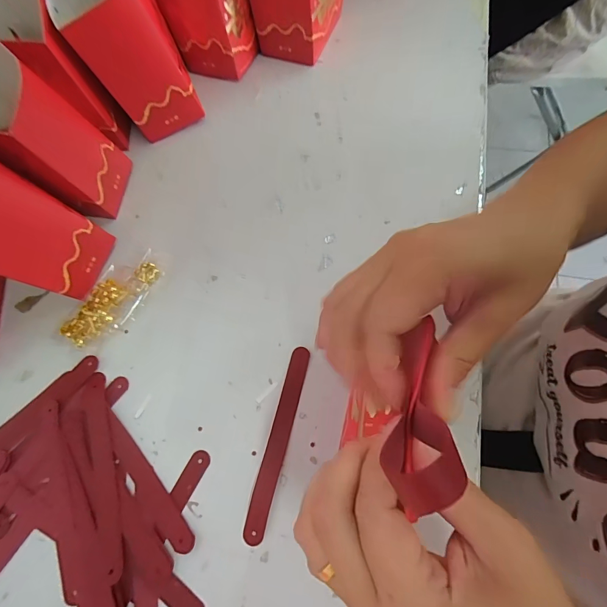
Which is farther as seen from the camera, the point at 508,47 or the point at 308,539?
the point at 508,47

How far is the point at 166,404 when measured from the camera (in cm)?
26.6

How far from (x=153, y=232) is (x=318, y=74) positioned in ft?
0.771

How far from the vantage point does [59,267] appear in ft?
0.873

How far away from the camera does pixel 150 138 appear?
1.147 ft

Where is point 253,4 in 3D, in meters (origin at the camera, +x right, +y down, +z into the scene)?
(-0.047, -0.283, 0.339)

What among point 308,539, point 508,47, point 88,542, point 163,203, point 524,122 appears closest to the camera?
point 308,539

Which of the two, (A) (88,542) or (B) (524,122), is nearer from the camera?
(A) (88,542)

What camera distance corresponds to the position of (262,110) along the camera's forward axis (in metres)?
0.362

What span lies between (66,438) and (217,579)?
5.64 inches

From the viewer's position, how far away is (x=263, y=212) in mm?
321

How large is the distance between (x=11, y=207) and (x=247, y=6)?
10.96 inches

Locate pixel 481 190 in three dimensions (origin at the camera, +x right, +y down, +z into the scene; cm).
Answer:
(15.4, -9.8, 31.1)

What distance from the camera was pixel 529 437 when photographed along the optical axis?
30.1 centimetres

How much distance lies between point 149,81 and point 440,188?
26.9 cm

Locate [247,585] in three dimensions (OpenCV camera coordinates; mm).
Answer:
(-35, 177, 224)

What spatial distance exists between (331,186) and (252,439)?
223mm

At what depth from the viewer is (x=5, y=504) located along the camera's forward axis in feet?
0.805

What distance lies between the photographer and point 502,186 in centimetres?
100.3

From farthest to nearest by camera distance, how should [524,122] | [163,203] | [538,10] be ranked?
[524,122], [538,10], [163,203]

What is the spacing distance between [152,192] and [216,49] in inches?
6.16

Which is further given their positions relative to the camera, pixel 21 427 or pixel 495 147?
pixel 495 147

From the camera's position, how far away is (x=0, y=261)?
22.7 cm
